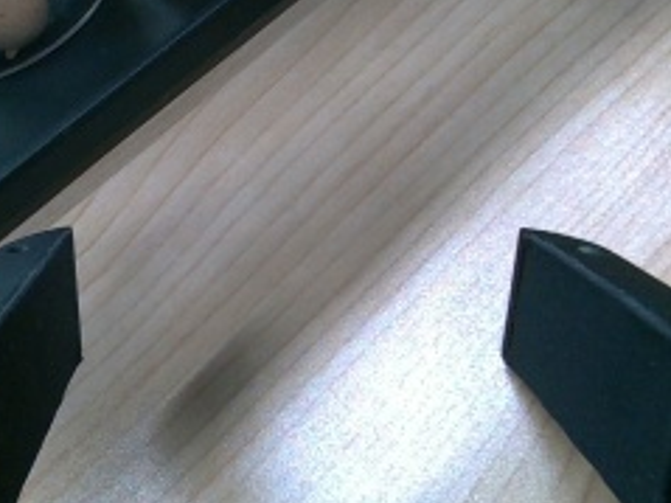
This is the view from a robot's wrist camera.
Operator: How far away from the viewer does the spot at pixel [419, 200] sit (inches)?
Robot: 7.8
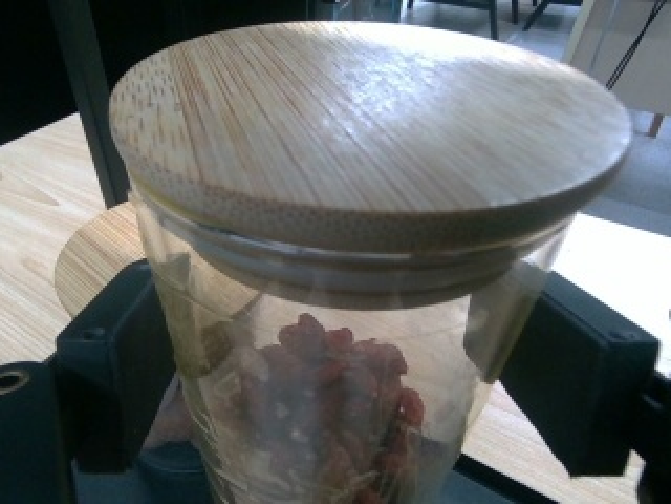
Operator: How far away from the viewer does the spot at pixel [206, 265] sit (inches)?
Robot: 2.1
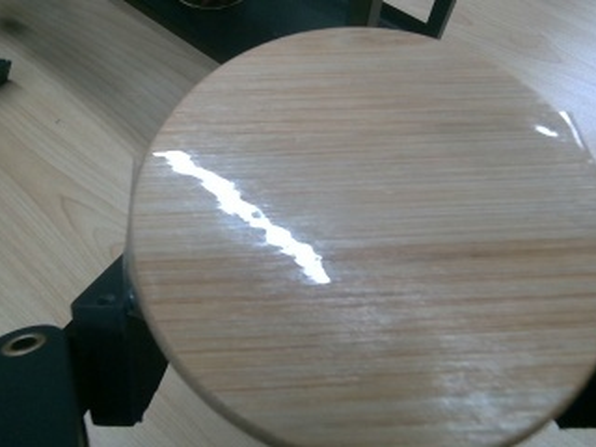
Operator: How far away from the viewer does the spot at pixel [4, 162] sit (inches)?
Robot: 10.8
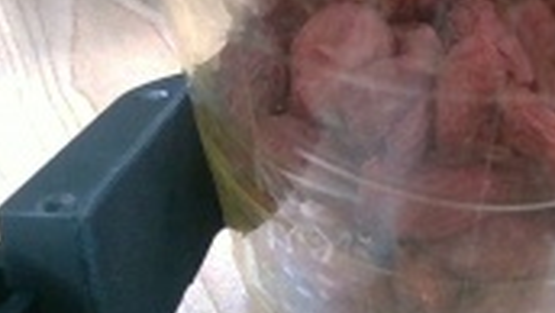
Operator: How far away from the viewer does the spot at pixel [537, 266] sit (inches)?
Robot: 3.0
